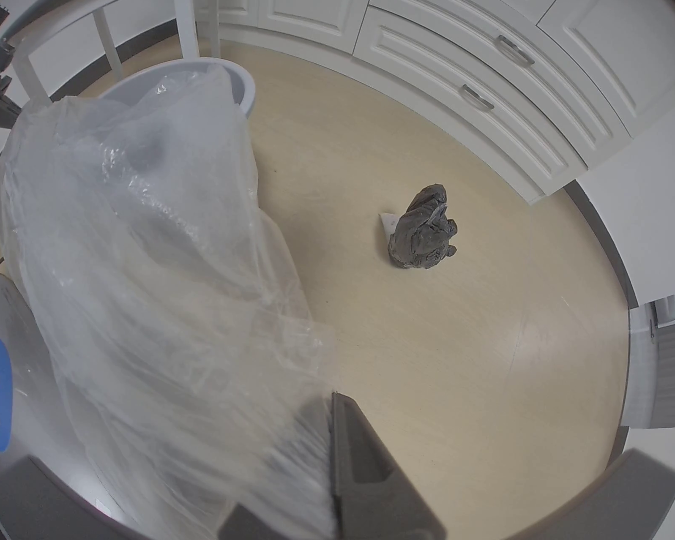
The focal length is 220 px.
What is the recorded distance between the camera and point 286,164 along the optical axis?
1.443ft

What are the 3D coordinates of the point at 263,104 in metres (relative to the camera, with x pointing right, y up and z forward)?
(-0.194, 0.448, 0.493)

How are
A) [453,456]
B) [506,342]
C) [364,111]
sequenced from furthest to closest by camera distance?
[364,111], [506,342], [453,456]

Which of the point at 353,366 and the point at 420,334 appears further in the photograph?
the point at 420,334

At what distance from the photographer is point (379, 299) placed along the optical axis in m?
0.39

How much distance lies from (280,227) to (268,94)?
1.476 ft

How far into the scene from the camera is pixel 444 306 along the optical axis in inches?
16.47

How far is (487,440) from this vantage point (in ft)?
1.15

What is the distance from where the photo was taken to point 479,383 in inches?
15.21

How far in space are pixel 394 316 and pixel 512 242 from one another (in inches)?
18.46

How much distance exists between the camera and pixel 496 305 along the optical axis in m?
0.46

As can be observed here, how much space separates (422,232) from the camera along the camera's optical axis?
0.939 feet

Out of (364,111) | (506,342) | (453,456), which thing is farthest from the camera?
(364,111)

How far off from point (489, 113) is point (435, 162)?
24.9 cm

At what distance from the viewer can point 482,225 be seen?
52.6cm

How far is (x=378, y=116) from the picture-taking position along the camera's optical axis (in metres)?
0.57

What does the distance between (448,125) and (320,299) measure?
2.307 feet

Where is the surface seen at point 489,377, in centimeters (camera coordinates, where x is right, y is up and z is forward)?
(34.0, -23.2, 39.6)

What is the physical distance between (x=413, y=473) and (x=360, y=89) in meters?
1.03

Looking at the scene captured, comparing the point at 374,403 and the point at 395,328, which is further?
the point at 395,328

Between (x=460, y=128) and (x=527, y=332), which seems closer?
(x=527, y=332)

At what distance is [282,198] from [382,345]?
12.95 inches

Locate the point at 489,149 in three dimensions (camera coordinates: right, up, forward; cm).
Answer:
(49.8, 39.9, 59.0)
